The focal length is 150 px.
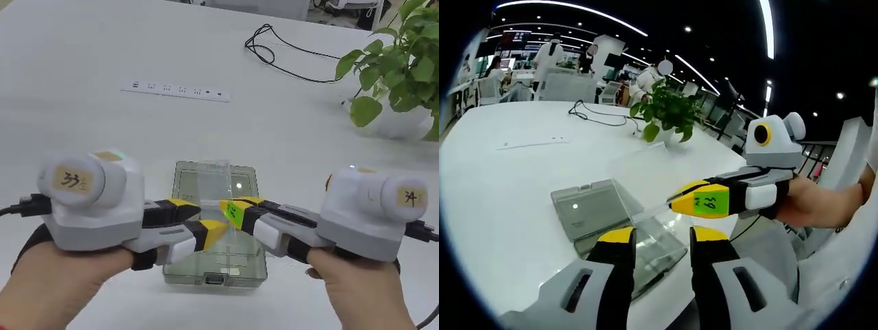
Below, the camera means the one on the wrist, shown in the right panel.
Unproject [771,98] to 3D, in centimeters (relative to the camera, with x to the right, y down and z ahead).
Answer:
(365.2, -218.5, 342.1)

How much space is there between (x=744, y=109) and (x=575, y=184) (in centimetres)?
595.8

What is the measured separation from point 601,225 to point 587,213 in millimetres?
37

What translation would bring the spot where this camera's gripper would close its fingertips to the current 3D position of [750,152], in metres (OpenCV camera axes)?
(0.116, -0.074, 0.053)

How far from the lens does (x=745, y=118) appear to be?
15.507 feet

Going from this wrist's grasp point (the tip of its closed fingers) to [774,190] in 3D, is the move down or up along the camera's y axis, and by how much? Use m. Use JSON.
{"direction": "up", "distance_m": 0.035}

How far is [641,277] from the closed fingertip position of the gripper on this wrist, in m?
0.16

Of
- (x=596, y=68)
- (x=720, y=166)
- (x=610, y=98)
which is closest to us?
(x=720, y=166)

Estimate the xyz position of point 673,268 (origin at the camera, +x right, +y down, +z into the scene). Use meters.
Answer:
(0.022, 0.201, 0.225)

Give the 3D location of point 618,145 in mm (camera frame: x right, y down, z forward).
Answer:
(-174, -76, 561)

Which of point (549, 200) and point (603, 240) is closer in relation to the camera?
point (603, 240)

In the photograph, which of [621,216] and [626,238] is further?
[621,216]

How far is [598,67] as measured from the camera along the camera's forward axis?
11.573 feet

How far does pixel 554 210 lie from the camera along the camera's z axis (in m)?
0.22

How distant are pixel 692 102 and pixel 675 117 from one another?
112mm

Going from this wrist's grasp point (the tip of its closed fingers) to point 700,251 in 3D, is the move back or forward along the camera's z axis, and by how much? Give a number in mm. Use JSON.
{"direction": "back", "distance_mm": 46}

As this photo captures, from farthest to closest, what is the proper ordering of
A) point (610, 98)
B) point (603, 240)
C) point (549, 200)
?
point (610, 98), point (549, 200), point (603, 240)

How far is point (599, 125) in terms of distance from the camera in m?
0.67

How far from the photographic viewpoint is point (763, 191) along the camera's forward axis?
0.334ft

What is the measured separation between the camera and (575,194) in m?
0.25

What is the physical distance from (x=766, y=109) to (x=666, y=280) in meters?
5.80

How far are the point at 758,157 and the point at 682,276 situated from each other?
0.809ft

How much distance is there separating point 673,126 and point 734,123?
5456mm

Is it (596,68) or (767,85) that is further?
(596,68)

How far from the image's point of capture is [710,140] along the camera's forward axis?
4.919 feet

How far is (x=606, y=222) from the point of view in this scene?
236mm

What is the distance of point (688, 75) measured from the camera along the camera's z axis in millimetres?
4756
